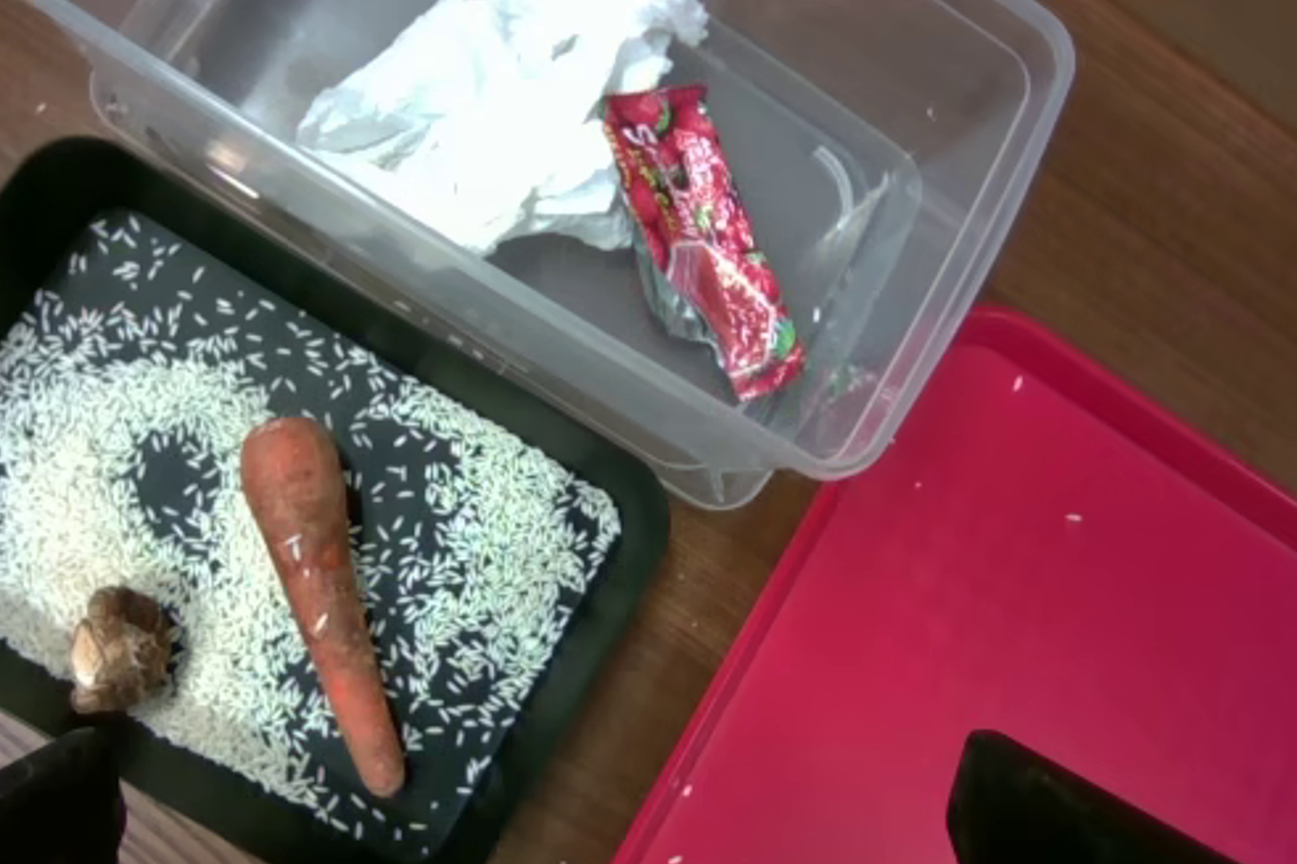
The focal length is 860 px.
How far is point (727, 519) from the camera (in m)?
0.363
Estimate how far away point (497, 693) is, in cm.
34.0
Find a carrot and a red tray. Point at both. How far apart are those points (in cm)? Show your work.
Carrot: at (291, 471), depth ≈ 30.5 cm
Red tray: at (1060, 585), depth ≈ 37.4 cm
Offset in the image plane ≈ 32.1 cm
Depth offset = 37.4 - 30.5 = 6.9 cm
Distance = √(offset in the image plane² + depth offset²) = √(32.1² + 6.9²) = 32.8 cm
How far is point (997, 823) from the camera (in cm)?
8.6
